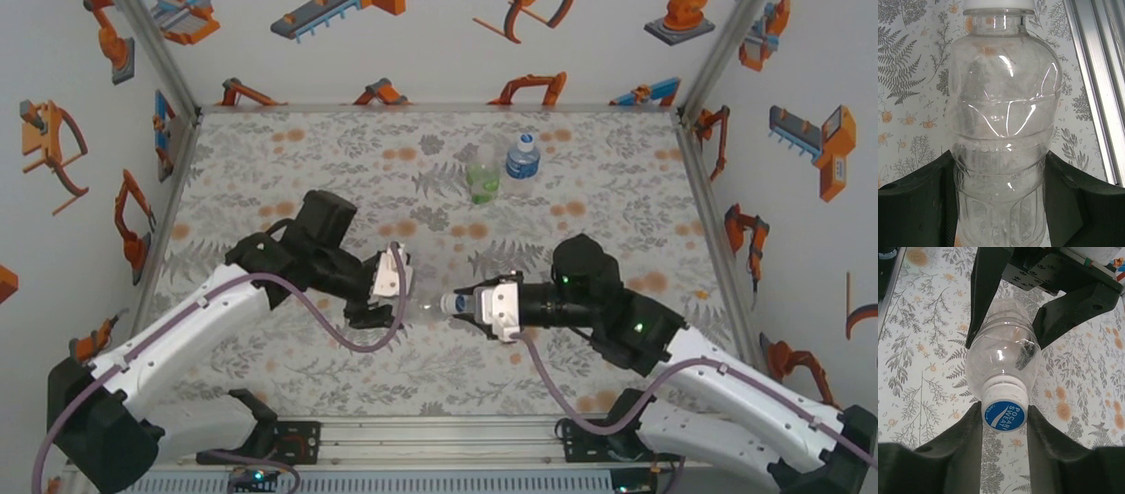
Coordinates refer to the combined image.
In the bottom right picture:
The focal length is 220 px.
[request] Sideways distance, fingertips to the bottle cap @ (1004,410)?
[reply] It comes to 0.001 m left.
